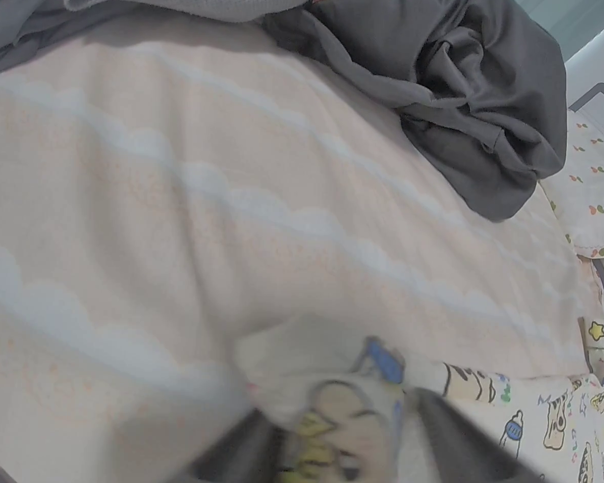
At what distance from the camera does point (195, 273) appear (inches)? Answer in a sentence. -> The camera's distance to point (195, 273) comes out to 3.5 inches.
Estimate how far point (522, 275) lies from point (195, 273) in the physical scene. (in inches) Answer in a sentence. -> Taking depth into account, point (195, 273) and point (522, 275) are 10.0 inches apart.
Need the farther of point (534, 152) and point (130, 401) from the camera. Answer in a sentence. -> For point (534, 152) versus point (130, 401), the deeper object is point (534, 152).
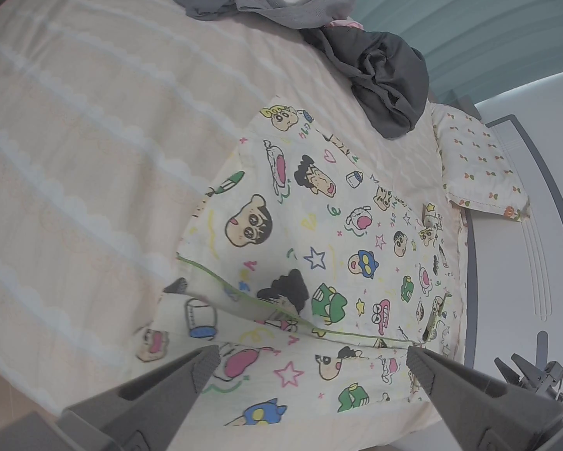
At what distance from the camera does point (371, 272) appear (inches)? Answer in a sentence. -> The camera's distance to point (371, 272) comes out to 10.1 inches.
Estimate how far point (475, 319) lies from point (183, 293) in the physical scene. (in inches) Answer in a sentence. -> Taking depth into account, point (183, 293) and point (475, 319) are 35.1 inches apart.
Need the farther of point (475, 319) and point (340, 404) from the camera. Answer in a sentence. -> For point (475, 319) versus point (340, 404), the deeper object is point (475, 319).
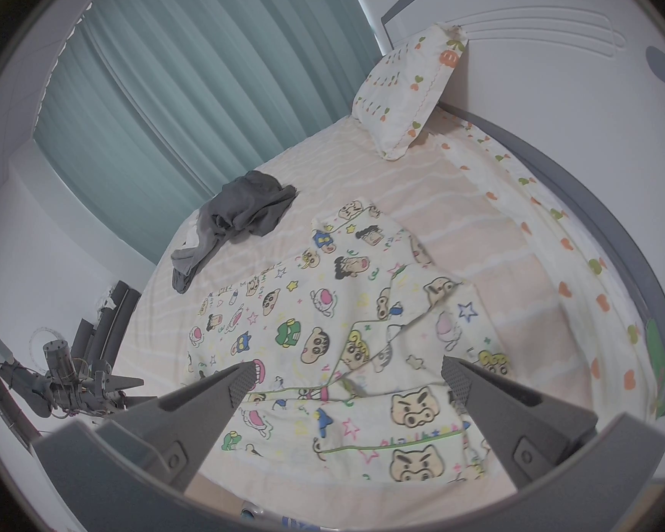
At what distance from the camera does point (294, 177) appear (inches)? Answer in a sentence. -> The camera's distance to point (294, 177) comes out to 27.7 inches.
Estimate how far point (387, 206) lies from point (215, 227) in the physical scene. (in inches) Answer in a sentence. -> Taking depth into account, point (215, 227) and point (387, 206) are 20.2 inches apart.
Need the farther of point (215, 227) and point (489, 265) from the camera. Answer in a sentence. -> For point (215, 227) versus point (489, 265), the deeper object is point (215, 227).
